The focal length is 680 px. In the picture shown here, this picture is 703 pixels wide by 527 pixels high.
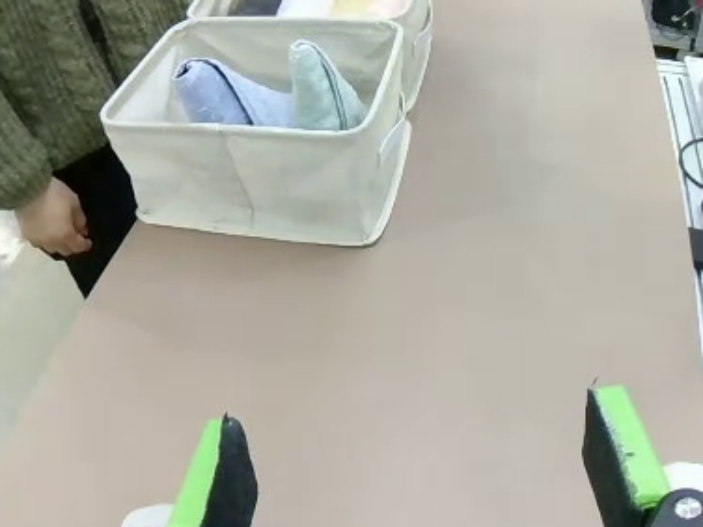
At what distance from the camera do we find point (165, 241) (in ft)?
2.31

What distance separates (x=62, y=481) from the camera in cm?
52.0

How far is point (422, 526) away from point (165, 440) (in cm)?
22.4

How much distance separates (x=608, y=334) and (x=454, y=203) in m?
0.22

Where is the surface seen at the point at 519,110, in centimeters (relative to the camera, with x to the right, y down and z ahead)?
(21.1, -19.0, 81.3)

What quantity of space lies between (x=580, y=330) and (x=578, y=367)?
0.04 metres

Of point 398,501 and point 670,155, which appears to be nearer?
point 398,501

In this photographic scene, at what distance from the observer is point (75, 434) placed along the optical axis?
55.0 cm

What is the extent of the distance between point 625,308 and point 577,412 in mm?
126

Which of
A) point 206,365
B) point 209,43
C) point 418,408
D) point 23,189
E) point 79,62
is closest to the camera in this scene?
point 418,408

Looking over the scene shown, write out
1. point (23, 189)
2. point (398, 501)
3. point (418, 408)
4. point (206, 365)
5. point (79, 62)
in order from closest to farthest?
point (398, 501) → point (418, 408) → point (206, 365) → point (23, 189) → point (79, 62)

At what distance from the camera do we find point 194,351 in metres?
0.61

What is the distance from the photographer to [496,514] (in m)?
0.48

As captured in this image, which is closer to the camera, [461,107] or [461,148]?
[461,148]

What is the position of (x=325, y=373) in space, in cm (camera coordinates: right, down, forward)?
(-2.2, 9.6, 58.1)

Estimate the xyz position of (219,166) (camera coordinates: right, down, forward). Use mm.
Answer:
(-127, -93, 636)

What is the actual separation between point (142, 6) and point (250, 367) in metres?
0.48

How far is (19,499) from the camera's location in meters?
0.51

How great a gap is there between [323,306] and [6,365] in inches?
56.66

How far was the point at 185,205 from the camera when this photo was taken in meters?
0.69

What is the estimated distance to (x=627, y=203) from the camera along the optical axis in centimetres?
68.9

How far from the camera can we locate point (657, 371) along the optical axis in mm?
552

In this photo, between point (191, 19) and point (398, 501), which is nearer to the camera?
point (398, 501)
